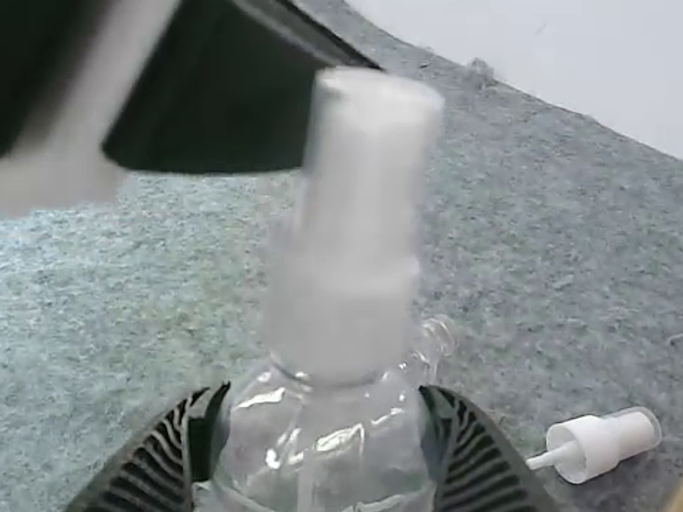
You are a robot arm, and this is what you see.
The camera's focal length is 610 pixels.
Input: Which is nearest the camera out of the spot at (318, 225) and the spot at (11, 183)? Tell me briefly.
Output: The spot at (11, 183) is nearer.
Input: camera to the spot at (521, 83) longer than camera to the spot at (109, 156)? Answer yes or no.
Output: yes
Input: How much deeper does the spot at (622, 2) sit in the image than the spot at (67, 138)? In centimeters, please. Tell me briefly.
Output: Around 41.0 cm, I think.
